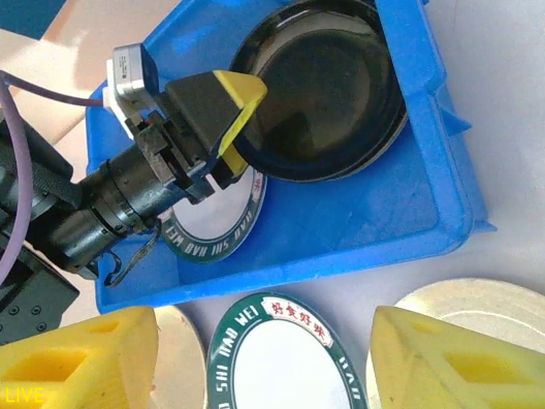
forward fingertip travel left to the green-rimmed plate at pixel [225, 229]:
26.6 cm
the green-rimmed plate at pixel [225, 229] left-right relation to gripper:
left
